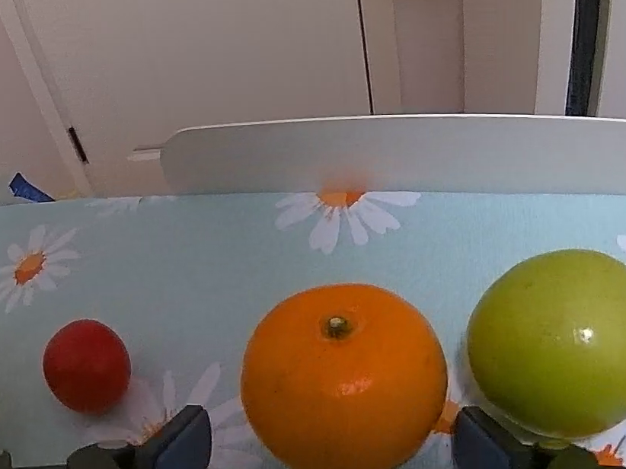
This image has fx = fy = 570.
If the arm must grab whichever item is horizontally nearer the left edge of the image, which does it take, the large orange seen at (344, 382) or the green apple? The large orange
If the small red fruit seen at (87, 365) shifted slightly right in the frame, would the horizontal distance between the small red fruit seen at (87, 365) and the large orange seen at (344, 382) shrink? Yes
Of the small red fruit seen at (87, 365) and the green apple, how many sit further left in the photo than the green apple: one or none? One
